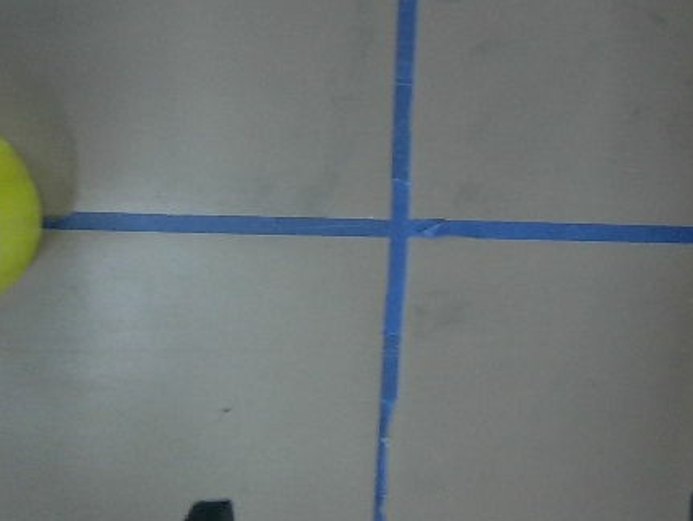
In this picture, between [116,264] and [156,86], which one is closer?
[156,86]

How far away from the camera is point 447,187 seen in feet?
1.29

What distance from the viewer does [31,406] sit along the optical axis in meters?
0.43

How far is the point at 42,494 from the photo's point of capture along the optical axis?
17.62 inches

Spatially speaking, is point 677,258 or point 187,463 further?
point 187,463

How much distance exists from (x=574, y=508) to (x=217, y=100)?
315 mm

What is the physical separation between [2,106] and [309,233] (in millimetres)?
167

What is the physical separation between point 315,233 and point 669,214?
19.3 centimetres

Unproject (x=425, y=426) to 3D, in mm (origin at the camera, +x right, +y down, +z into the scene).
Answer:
(46, 96, 432)

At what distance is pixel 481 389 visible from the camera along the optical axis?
0.43 meters

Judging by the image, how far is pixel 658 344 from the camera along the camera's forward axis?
0.42m

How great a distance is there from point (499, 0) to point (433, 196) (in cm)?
10.5

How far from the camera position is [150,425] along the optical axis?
0.43 m

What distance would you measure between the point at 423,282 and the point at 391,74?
113mm

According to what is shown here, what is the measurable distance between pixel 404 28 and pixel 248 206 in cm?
12.3

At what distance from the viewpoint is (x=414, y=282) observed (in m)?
0.41

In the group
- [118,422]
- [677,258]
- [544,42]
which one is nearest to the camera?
[544,42]

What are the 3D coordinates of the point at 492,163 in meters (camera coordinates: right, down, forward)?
(0.077, -0.051, 0.390)

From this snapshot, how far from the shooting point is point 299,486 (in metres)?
0.44

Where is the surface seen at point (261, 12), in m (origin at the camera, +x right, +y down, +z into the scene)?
(-0.042, -0.123, 0.372)

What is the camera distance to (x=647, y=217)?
0.40 m

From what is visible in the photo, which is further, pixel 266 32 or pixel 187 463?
pixel 187 463

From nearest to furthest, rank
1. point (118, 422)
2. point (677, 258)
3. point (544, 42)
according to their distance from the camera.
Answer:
point (544, 42) < point (677, 258) < point (118, 422)
